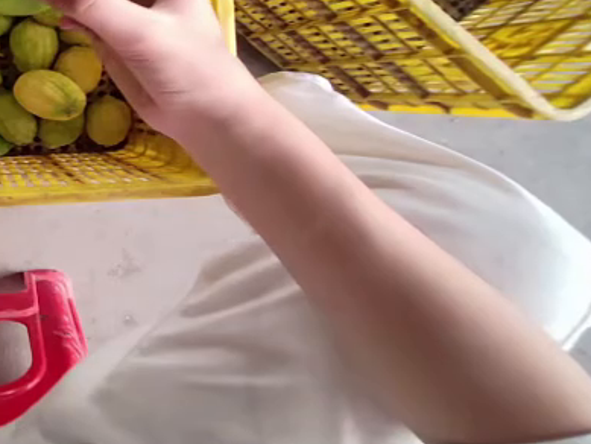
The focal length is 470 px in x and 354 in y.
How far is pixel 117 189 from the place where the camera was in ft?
1.397

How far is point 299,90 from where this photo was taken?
0.508m

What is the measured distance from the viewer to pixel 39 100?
48.6cm

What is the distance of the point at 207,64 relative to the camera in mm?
197

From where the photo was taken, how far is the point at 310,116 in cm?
45.0
